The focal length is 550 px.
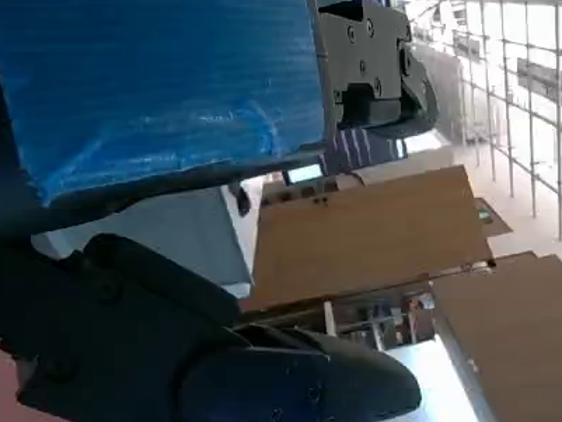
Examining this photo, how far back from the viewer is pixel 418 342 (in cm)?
314.7

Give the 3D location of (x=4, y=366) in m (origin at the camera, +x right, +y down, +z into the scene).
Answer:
(-0.167, 0.095, 0.343)

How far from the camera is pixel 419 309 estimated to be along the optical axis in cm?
318.3

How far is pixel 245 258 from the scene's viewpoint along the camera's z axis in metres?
1.157

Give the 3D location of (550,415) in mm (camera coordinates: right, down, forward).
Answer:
(1148, 873, 2178)

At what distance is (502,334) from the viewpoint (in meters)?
2.630

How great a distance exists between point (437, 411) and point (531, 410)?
60.9 cm

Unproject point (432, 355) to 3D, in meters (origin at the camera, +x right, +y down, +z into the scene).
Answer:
(0.866, 0.827, 3.032)

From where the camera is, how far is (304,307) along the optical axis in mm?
3212

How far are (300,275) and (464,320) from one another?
41.09 inches

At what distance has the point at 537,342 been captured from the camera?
2541 mm

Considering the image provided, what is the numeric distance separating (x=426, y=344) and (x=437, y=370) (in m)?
0.208

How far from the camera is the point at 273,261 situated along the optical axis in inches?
138.33

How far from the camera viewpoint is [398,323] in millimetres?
3213

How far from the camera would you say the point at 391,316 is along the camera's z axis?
10.555 feet
